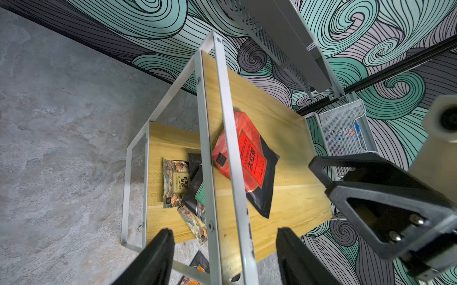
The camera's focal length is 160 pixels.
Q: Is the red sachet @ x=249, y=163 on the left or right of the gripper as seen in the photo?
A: Right
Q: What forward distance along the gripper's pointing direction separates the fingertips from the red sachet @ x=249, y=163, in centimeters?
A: Roughly 7.6 centimeters
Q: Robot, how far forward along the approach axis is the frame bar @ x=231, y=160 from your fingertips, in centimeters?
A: Roughly 3.8 centimeters
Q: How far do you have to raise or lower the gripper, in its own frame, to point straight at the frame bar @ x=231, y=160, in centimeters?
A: 2.5 centimeters up
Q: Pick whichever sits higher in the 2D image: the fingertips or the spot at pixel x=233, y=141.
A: The spot at pixel x=233, y=141
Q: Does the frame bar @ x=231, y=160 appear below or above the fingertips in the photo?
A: Above
